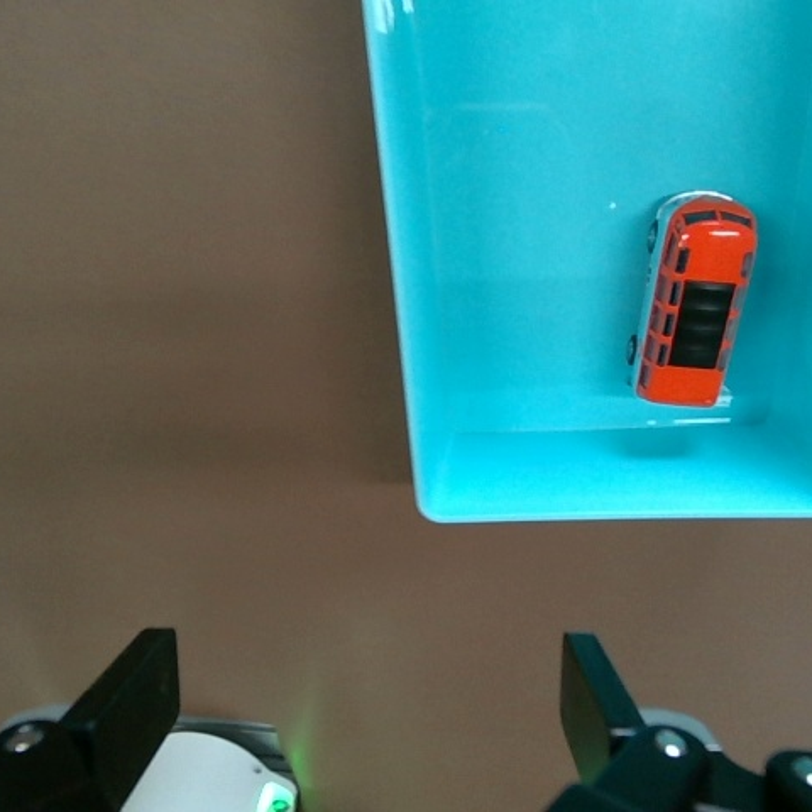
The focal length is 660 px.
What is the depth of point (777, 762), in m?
0.099
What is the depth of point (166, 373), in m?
0.479
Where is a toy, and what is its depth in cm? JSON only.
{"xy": [702, 237], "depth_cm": 35.4}
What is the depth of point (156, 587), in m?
0.565
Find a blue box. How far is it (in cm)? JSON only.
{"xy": [540, 122], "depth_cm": 38.5}
